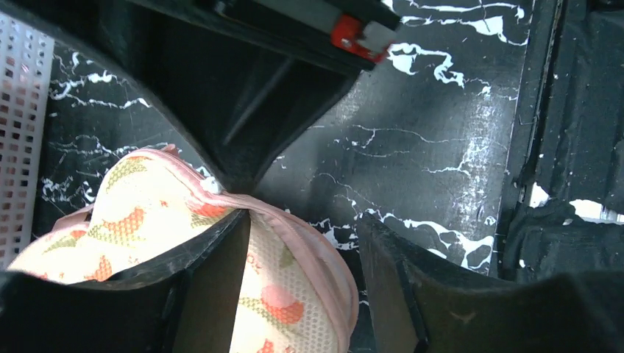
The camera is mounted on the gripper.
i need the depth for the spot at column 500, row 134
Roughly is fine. 21 centimeters.
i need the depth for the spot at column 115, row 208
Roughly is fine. 17 centimeters.
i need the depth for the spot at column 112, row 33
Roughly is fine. 7 centimeters.
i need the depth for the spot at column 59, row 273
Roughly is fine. 20 centimeters.
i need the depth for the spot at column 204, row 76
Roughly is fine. 9 centimeters.
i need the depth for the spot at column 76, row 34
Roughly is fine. 6 centimeters.
